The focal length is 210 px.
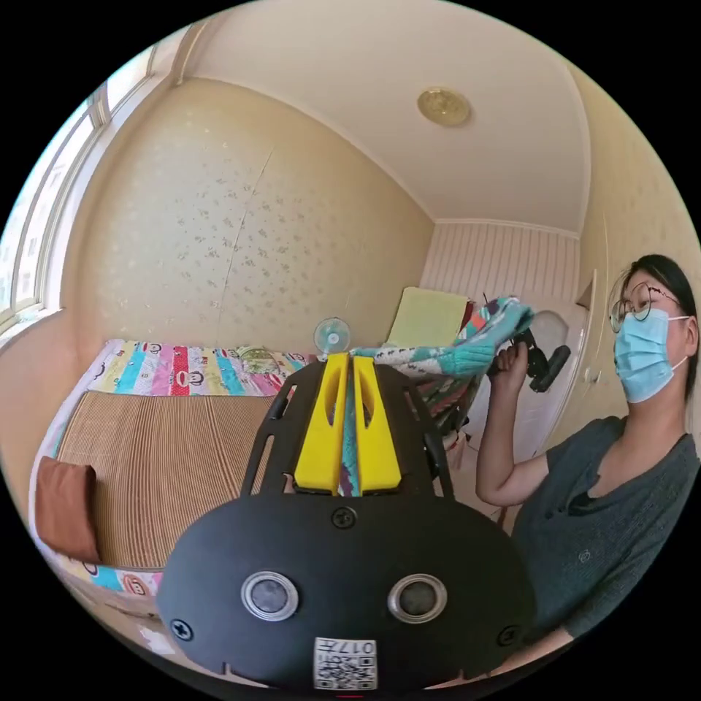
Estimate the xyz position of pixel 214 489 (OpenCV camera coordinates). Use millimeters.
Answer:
(-433, 402, 470)

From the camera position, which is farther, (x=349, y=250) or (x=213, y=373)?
(x=349, y=250)

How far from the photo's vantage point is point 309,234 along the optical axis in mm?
1940

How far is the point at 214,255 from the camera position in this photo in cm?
140.9

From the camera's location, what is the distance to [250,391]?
120.3 centimetres

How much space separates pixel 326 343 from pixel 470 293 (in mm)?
2353

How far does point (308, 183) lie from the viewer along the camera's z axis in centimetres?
169.3

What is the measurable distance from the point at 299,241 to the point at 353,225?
0.777 meters

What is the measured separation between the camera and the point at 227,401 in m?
0.975

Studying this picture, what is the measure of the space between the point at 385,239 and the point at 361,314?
3.825 ft

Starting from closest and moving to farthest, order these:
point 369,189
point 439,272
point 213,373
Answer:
1. point 213,373
2. point 369,189
3. point 439,272

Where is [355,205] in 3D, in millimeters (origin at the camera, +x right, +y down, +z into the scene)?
(8, -1907, 2154)

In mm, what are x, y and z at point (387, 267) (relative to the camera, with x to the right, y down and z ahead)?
(483, -1346, 2849)

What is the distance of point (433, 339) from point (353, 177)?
245.7 centimetres

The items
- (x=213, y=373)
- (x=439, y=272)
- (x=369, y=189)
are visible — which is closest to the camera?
(x=213, y=373)

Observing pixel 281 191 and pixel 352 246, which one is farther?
pixel 352 246

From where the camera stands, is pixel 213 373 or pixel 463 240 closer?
pixel 213 373

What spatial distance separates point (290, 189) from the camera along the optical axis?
1.603m

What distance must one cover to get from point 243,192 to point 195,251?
27.41 inches

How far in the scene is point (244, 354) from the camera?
169.0 centimetres

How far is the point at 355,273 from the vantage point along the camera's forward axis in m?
2.506

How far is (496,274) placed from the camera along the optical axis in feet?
8.295

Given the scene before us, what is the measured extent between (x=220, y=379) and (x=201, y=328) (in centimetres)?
70.8
